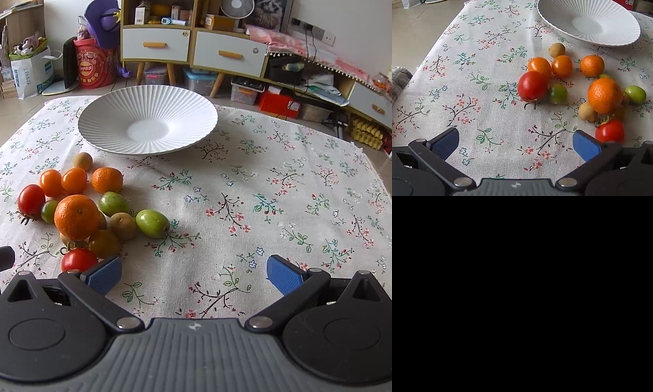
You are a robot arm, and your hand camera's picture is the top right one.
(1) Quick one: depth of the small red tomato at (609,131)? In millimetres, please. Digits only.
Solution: 167
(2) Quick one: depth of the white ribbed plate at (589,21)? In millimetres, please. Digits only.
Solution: 331
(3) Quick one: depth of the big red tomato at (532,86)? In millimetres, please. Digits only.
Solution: 206
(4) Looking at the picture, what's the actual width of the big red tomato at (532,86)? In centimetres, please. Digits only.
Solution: 3.7
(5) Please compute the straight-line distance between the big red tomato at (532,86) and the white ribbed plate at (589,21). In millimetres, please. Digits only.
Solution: 230
